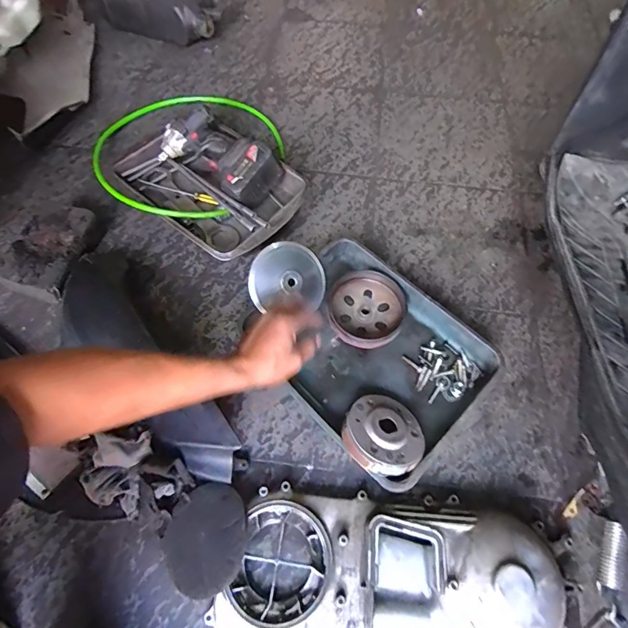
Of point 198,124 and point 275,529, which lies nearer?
point 275,529

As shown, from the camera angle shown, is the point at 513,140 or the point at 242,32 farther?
the point at 242,32

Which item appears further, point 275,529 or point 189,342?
point 189,342

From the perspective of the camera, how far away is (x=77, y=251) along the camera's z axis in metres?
0.72

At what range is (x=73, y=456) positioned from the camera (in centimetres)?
55.5

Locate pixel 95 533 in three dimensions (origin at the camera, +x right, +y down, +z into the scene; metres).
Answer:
(-0.295, 0.297, 0.555)

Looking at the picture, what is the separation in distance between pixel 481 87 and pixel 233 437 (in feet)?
3.29

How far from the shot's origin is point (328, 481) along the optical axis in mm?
590

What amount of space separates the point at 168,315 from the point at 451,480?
53.0 centimetres

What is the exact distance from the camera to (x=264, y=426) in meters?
0.62

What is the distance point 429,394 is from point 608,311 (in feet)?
0.99

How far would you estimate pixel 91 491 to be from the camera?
535 millimetres

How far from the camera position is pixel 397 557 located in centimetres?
54.1

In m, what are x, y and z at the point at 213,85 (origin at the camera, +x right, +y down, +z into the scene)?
(-0.254, -0.577, 1.009)

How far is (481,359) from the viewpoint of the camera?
643 millimetres

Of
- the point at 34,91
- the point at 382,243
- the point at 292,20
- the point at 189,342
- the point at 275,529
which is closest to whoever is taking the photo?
the point at 275,529

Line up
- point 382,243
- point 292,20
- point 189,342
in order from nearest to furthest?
point 189,342, point 382,243, point 292,20

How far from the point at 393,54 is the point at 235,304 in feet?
2.76

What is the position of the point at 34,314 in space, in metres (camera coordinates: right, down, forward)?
(-0.479, 0.000, 0.697)

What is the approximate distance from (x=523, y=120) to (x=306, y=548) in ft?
3.30

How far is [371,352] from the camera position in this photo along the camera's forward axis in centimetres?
67.2

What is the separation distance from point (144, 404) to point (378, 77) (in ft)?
3.26

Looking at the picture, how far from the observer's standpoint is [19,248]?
0.72 metres
